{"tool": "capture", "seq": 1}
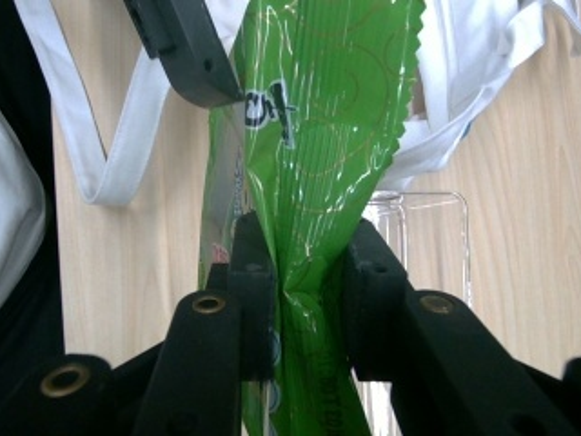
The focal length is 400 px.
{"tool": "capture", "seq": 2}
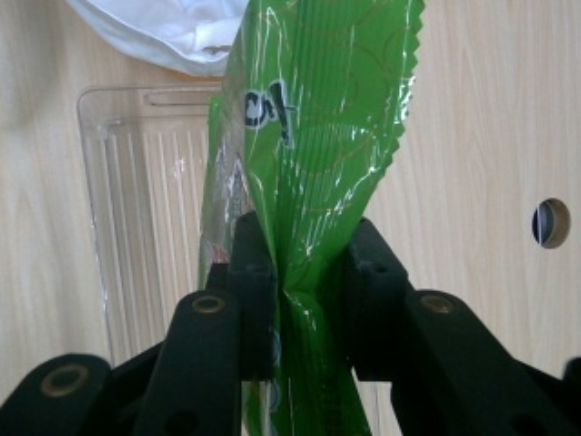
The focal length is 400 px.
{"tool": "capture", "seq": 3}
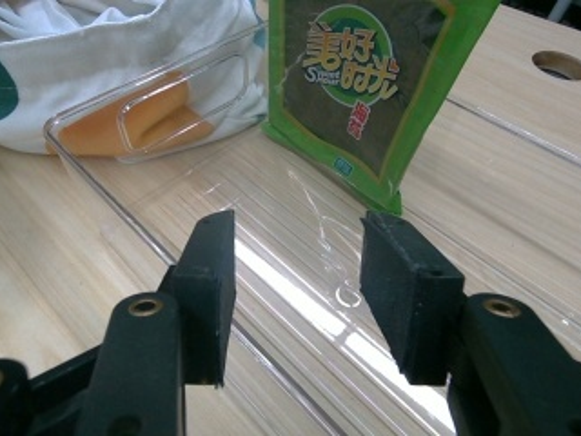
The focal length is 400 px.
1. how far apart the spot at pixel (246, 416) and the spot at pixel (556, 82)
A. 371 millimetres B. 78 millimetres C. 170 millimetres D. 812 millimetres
A
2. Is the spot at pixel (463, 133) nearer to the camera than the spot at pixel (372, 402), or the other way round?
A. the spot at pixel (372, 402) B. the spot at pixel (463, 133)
A
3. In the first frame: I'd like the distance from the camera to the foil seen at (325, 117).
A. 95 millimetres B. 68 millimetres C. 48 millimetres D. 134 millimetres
B
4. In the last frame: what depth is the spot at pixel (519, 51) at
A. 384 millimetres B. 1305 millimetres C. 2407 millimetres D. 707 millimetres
A
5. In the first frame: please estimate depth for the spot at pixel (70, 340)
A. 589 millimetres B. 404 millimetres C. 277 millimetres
C
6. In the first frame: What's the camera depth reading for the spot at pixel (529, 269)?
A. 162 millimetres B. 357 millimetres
B
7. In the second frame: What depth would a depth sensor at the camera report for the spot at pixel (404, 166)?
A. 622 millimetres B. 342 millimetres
B
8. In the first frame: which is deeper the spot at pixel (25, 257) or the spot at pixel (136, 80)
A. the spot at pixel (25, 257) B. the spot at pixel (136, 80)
A
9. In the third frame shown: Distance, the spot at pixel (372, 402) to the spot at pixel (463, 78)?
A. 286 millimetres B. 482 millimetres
A
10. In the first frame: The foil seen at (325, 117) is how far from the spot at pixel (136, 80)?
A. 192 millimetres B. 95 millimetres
A
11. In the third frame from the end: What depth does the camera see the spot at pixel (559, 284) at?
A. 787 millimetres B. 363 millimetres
B
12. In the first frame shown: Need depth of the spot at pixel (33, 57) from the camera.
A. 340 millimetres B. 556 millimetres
A
